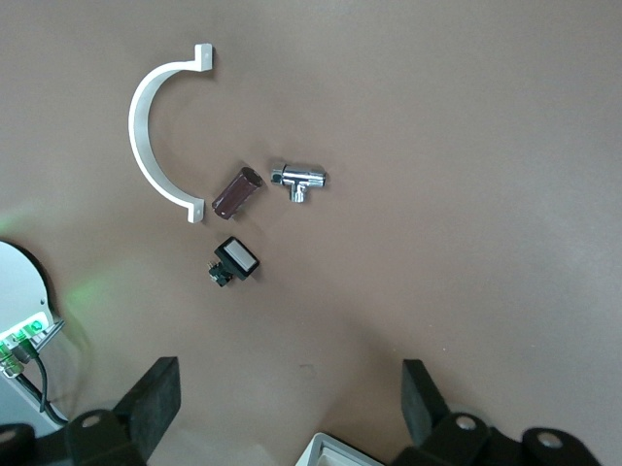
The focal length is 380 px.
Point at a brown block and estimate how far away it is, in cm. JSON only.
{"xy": [238, 192], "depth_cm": 42.6}
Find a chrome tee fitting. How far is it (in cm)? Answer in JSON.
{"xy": [298, 180], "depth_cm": 40.7}
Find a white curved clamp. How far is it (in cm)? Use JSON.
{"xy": [146, 126], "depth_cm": 45.0}
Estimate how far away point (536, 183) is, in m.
0.366
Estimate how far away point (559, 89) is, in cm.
33.5
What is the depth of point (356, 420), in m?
0.528
